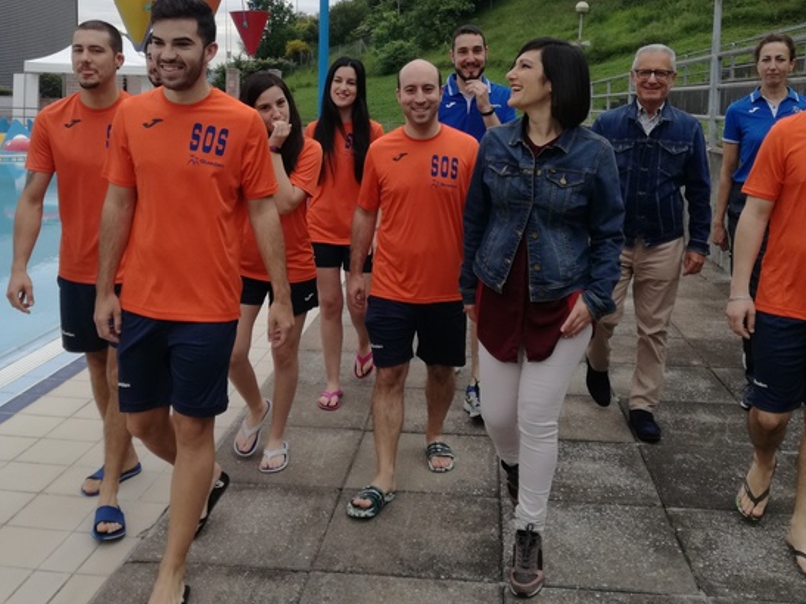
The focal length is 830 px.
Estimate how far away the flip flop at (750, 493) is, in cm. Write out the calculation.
Edges: (775, 459), (754, 524)
True span: about 25.0 cm
Apparent span = sqrt((775 - 754)^2 + (524 - 459)^2) = 68 px
Depth = focal length * true span / apparent span = 830 * 25.0 / 68 = 305.1 cm
